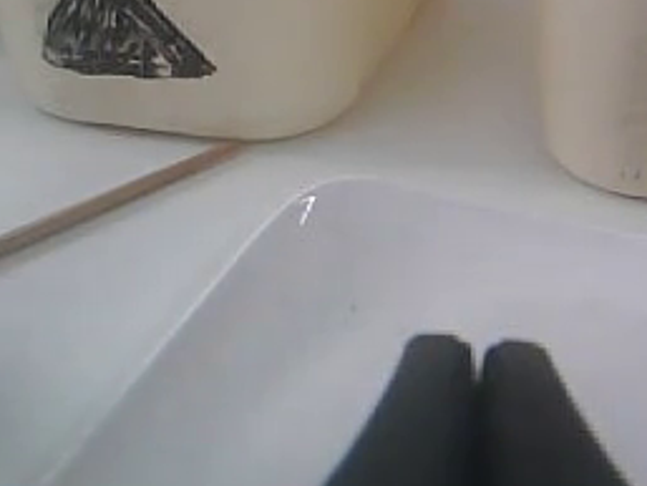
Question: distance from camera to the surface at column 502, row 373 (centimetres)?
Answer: It's 11 centimetres away.

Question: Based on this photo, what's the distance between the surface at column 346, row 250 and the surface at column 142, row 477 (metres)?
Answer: Straight line: 0.12 metres.

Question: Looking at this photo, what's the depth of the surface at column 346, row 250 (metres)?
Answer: That's 0.44 metres.

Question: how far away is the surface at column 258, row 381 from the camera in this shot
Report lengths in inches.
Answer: Its depth is about 16 inches.

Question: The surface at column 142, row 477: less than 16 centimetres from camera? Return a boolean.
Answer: False

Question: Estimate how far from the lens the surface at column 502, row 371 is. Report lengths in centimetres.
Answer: Its depth is about 11 centimetres.

